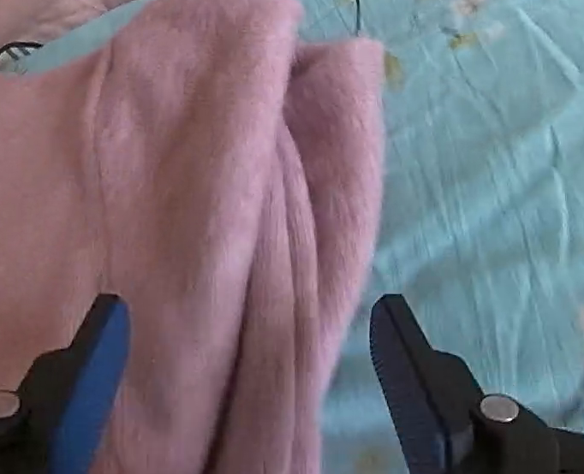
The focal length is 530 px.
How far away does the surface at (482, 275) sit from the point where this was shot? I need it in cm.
Somewhere near 15.3 centimeters.
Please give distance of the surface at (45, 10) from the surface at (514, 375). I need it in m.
That's roughly 0.366 meters.
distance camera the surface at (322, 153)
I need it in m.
0.179 meters, roughly.
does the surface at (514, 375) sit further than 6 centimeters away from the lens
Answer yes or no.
yes
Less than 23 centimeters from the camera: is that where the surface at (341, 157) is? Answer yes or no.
yes
